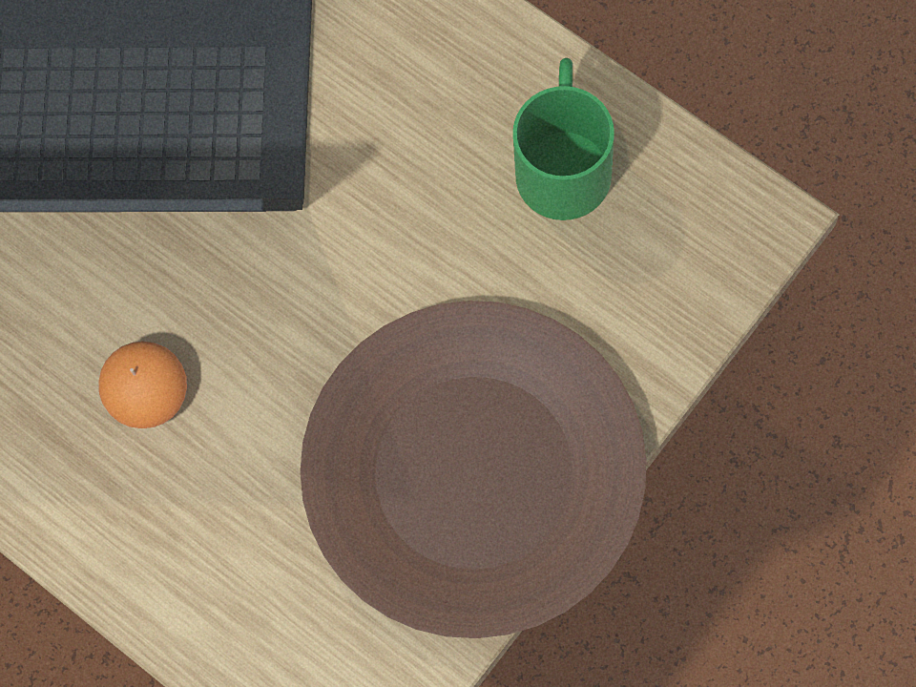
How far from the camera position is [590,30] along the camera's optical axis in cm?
234.0

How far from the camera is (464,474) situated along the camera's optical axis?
4.850ft

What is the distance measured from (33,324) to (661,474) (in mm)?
859

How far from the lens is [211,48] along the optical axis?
1579 mm

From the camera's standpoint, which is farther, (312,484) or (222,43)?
(222,43)

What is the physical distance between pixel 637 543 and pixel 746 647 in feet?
0.516

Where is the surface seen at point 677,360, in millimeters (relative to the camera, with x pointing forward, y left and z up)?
(1499, -163, -12)

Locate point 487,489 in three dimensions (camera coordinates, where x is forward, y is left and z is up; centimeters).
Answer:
(147.4, -2.1, -10.7)

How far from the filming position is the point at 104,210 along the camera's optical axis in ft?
4.411

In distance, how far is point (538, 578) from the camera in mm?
1446

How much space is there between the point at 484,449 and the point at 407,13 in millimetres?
359

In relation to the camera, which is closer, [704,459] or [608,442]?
[608,442]

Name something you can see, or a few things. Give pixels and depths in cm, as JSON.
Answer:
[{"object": "mug", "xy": [563, 147], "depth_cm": 154.9}]

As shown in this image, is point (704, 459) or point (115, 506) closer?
point (115, 506)

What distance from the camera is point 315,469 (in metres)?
1.468

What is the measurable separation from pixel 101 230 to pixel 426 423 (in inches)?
11.62

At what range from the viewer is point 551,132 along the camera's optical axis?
1549mm

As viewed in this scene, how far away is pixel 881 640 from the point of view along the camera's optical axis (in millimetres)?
2119
